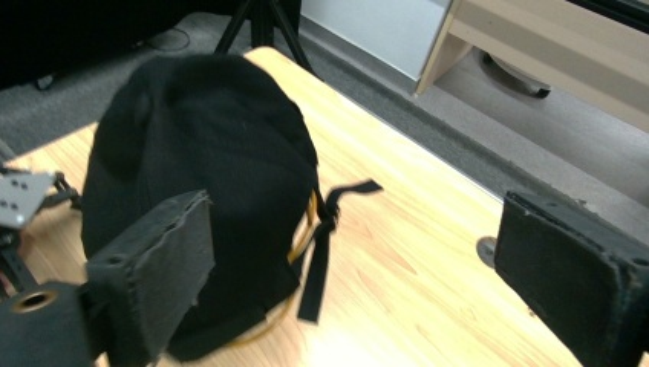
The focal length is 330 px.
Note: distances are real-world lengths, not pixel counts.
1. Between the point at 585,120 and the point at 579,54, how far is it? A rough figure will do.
about 0.7 m
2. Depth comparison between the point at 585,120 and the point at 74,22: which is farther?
the point at 585,120
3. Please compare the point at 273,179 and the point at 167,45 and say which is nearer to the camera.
the point at 273,179
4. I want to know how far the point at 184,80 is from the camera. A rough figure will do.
about 0.2 m
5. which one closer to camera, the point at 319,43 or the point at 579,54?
the point at 579,54
